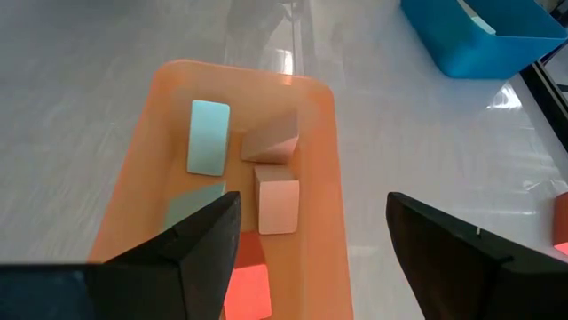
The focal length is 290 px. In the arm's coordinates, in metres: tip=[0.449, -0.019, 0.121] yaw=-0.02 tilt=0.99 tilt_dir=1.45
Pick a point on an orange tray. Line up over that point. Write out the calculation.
Orange tray: at (319, 179)
Where the gripper would land: (271, 283)
Offset right in the picture ≈ 0.028 m
Offset up in the picture ≈ 0.062 m
Picture right, in the arm's axes = (cos(yaw), sin(yaw)) = (cos(-0.02), sin(-0.02)) = (1.000, -0.020)
Picture up, in the arm's axes = (-sin(yaw), cos(yaw)) = (0.020, 1.000)
Move = offset right × picture right + offset up × picture up = 0.028 × (1.000, -0.020) + 0.062 × (0.020, 1.000) = (0.029, 0.061) m
Target = tip + move = (0.449, -0.019) + (0.029, 0.061) = (0.478, 0.042) m
Length of the move = √(0.029² + 0.061²) = 0.068 m
Lined up already (within 0.02 m)? 0.068 ≥ 0.02, so no
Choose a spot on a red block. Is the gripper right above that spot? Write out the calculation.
Red block: at (244, 289)
Where the gripper would land: (271, 283)
Offset right in the picture ≈ -0.019 m
Offset up in the picture ≈ -0.009 m
Picture right, in the arm's axes = (cos(yaw), sin(yaw)) = (cos(-0.02), sin(-0.02)) = (1.000, -0.020)
Picture up, in the arm's axes = (-sin(yaw), cos(yaw)) = (0.020, 1.000)
Move = offset right × picture right + offset up × picture up = -0.019 × (1.000, -0.020) + (-0.009) × (0.020, 1.000) = (-0.019, -0.009) m
Target = tip + move = (0.449, -0.019) + (-0.019, -0.009) = (0.430, -0.028) m
Length of the move = √((-0.019)² + (-0.009)²) = 0.021 m
Lined up (within 0.02 m)? 0.021 ≥ 0.02, so no
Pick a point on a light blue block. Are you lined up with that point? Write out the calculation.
Light blue block: at (209, 137)
Where the gripper would land: (271, 283)
Offset right in the picture ≈ -0.057 m
Offset up in the picture ≈ 0.099 m
Picture right, in the arm's axes = (cos(yaw), sin(yaw)) = (cos(-0.02), sin(-0.02)) = (1.000, -0.020)
Picture up, in the arm's axes = (-sin(yaw), cos(yaw)) = (0.020, 1.000)
Move = offset right × picture right + offset up × picture up = -0.057 × (1.000, -0.020) + 0.099 × (0.020, 1.000) = (-0.055, 0.100) m
Target = tip + move = (0.449, -0.019) + (-0.055, 0.100) = (0.394, 0.081) m
Length of the move = √((-0.055)² + 0.100²) = 0.114 m
Lined up (within 0.02 m)? 0.114 ≥ 0.02, so no
